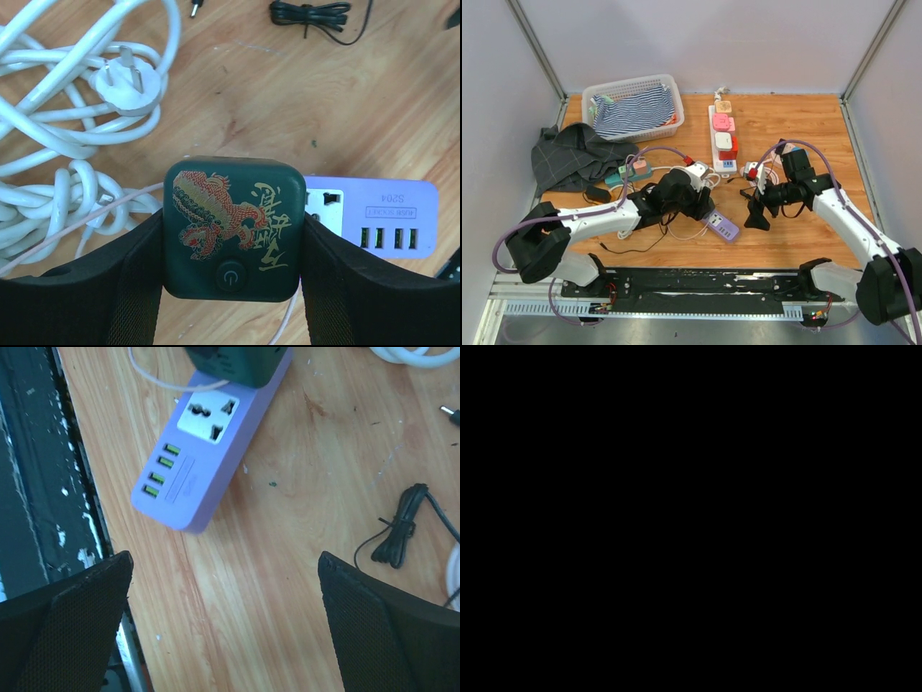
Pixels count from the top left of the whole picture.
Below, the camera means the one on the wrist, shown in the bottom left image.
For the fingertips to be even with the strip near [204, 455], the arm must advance 0.08 metres.
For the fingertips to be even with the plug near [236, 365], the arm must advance 0.10 metres.
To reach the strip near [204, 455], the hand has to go left.
